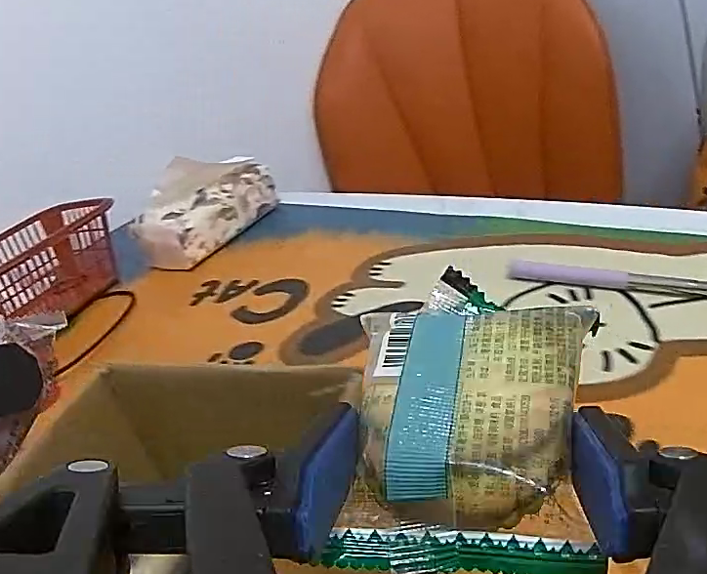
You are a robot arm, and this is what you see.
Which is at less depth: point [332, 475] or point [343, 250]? point [332, 475]
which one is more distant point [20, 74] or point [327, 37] point [327, 37]
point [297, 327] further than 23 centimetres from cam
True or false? true
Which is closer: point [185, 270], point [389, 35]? point [185, 270]
